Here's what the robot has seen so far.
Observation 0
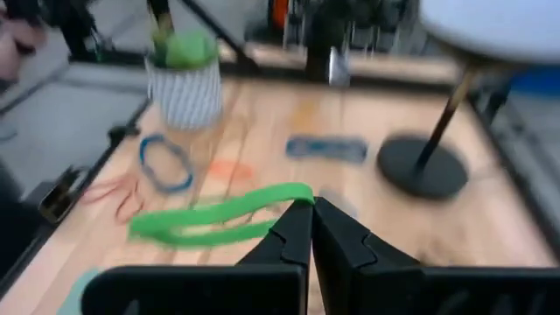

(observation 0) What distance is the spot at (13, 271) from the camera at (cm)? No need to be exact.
36 cm
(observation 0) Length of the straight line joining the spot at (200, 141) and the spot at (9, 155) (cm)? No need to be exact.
191 cm
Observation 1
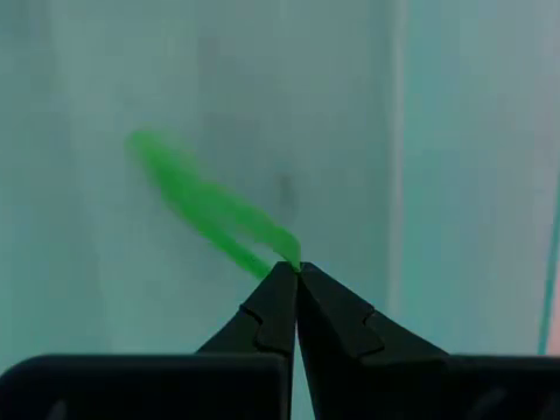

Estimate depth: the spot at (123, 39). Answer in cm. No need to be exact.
12 cm
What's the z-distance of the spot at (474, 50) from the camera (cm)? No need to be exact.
12 cm
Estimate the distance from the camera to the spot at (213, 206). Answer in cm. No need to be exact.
13 cm
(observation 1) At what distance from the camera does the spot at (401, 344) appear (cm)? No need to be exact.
6 cm
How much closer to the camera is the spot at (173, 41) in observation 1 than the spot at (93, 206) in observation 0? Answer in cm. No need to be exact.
32 cm
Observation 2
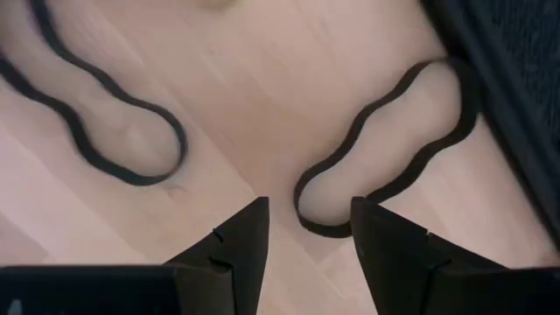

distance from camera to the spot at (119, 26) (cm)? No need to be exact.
16 cm
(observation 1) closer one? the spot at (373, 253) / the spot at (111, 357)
the spot at (111, 357)
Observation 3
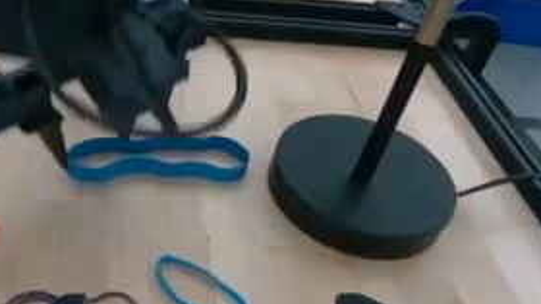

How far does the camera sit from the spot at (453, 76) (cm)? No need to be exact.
73 cm
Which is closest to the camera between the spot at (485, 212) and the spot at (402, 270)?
the spot at (402, 270)
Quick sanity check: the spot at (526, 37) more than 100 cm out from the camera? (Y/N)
Y
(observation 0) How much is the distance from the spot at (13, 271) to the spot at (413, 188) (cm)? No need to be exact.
57 cm
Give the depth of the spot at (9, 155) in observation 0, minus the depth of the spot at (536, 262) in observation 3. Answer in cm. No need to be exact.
117 cm
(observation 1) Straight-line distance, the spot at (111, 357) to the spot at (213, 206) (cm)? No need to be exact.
10 cm
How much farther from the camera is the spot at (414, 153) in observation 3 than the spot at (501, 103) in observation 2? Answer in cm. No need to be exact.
39 cm
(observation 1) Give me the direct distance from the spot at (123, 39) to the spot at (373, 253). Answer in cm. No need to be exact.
11 cm
